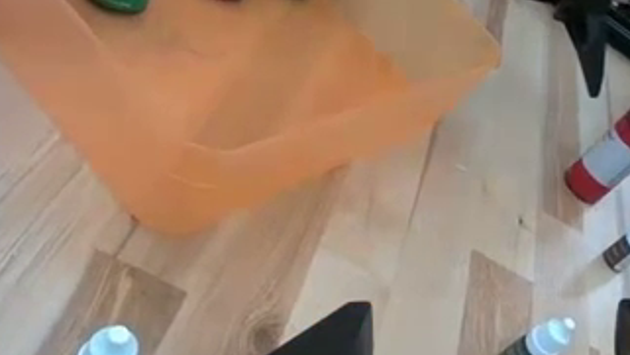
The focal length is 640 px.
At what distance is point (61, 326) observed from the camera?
0.255 metres

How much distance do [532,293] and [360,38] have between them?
0.732 ft

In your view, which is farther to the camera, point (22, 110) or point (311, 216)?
point (311, 216)

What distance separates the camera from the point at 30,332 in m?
0.250

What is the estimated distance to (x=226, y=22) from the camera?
41.9cm

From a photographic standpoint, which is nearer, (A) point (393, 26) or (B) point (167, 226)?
(B) point (167, 226)

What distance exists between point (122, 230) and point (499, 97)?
0.337 metres

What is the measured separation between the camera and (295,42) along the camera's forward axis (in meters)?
0.439

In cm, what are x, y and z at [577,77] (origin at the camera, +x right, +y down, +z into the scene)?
(26.7, -10.3, 61.8)

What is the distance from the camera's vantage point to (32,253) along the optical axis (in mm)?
270

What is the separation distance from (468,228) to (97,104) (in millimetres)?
222

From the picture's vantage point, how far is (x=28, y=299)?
258mm

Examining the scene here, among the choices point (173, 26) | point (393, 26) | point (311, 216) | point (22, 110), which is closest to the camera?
point (22, 110)

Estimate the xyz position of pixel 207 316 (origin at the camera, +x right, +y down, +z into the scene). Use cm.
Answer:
(-4.4, 6.0, 28.1)

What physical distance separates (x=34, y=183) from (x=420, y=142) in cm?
23.3

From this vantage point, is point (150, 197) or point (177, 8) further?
point (177, 8)

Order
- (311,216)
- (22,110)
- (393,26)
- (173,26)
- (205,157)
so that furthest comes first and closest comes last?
(393,26) > (173,26) > (311,216) > (22,110) > (205,157)

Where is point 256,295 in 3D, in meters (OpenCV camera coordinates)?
(-0.026, 0.054, 0.298)

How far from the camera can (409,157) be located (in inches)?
16.22

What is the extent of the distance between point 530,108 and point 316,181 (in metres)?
0.255

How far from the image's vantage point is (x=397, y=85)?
459mm

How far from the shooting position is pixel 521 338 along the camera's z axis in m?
0.321

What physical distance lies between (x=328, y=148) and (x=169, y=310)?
11.1 centimetres
